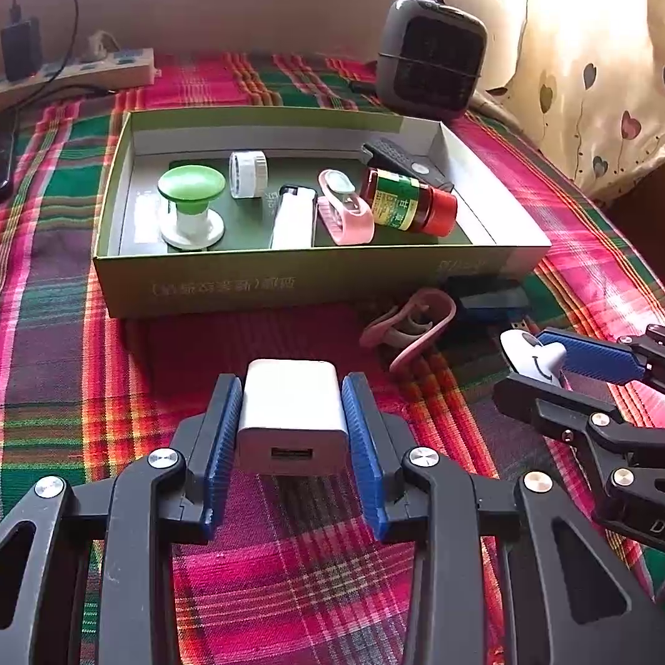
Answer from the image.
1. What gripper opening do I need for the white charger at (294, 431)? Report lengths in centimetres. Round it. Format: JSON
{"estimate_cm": 3}
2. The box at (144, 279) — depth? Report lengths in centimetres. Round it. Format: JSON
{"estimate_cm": 14}
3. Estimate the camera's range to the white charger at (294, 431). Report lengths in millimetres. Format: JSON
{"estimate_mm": 99}
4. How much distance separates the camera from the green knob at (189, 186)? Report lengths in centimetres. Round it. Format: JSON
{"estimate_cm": 18}
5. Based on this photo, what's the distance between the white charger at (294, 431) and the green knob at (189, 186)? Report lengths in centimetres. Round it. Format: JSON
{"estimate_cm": 13}
